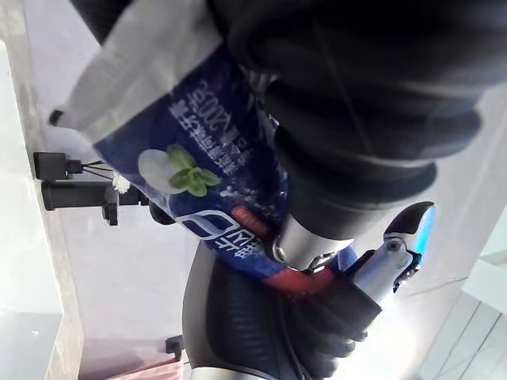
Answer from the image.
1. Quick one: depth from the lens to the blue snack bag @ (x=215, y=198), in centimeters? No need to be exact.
Close to 10 cm.
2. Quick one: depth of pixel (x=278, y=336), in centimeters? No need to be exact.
Close to 14 cm.
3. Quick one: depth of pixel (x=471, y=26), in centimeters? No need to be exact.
Close to 3 cm.
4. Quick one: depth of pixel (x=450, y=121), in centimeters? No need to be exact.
Close to 5 cm.
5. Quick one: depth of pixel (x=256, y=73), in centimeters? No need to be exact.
Close to 7 cm.
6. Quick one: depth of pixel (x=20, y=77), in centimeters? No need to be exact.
Close to 34 cm.
